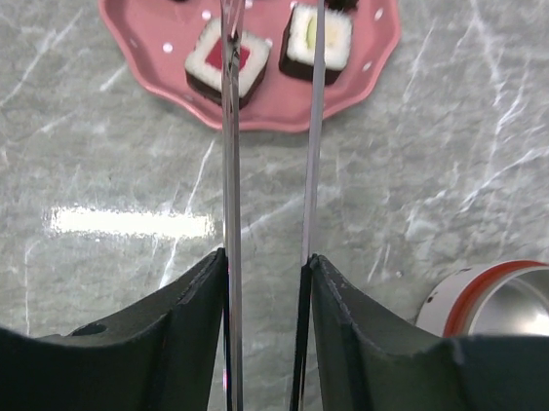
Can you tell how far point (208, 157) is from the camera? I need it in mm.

251

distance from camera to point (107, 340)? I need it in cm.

6.3

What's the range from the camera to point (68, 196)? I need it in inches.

9.2

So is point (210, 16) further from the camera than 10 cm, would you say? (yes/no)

Yes.

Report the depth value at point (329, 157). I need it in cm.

26.2

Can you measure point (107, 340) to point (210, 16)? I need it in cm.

24.5

